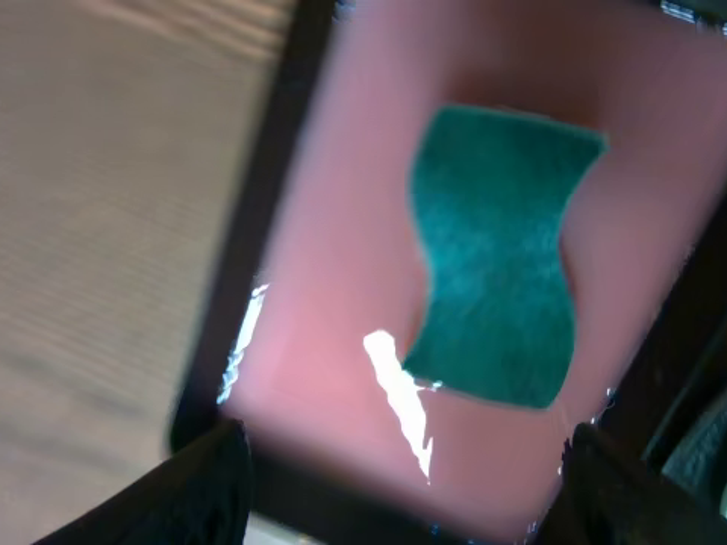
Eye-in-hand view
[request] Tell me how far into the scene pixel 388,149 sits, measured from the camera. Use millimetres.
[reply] I'd estimate 213 mm.
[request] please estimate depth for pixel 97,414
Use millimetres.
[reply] Estimated at 285 mm.
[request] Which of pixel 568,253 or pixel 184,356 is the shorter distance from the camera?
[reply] That would be pixel 568,253.
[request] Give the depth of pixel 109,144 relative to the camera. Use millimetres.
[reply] Somewhere near 245 mm.
